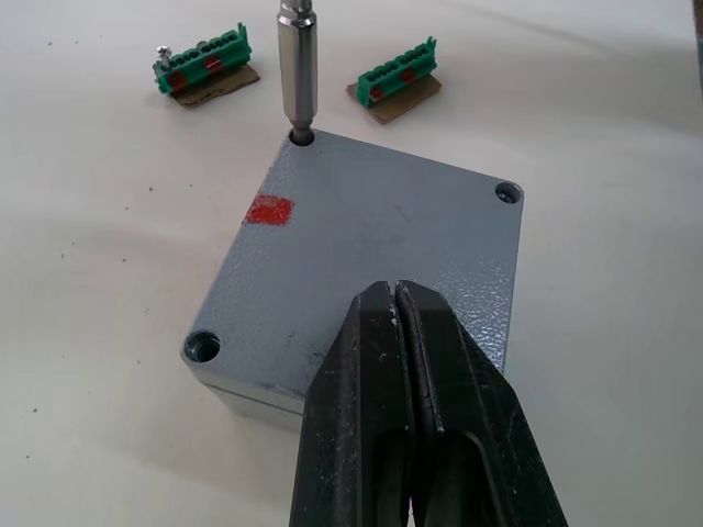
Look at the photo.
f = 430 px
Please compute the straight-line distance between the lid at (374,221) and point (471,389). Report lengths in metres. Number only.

0.061

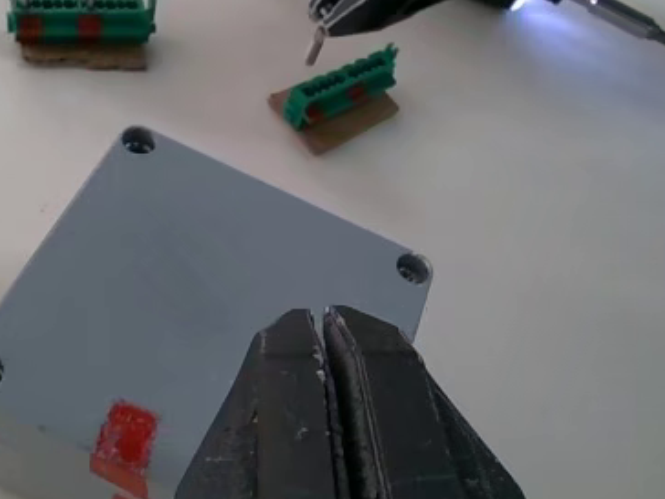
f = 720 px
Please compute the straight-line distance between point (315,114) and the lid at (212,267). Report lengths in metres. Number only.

0.113

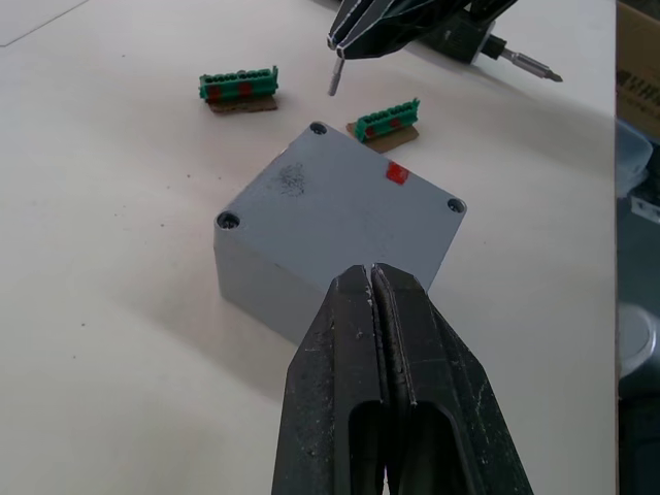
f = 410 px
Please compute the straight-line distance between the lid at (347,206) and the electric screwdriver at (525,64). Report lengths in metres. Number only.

0.262

